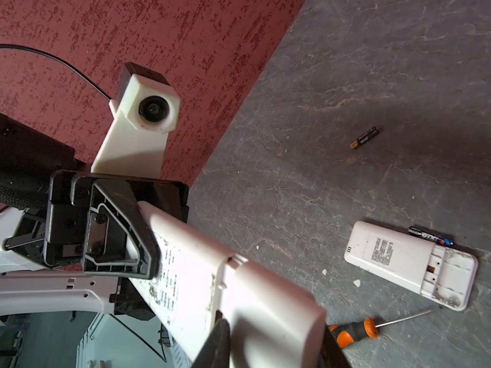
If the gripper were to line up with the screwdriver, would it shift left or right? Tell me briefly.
Hmm, right.
